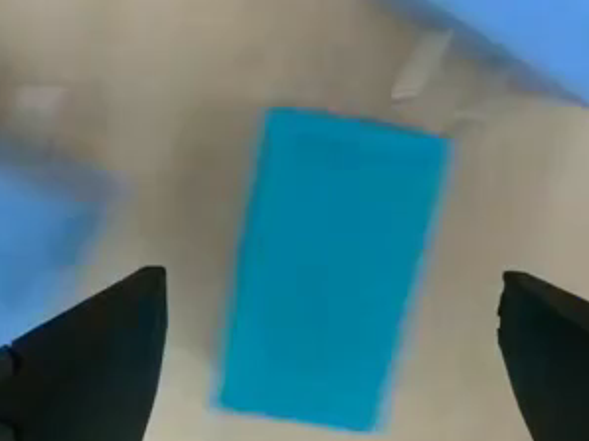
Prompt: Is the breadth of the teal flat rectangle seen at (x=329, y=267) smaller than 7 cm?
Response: Yes.

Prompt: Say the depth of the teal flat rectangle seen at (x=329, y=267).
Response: About 11.9 cm.

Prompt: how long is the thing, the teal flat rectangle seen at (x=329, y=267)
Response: About 5.9 cm.

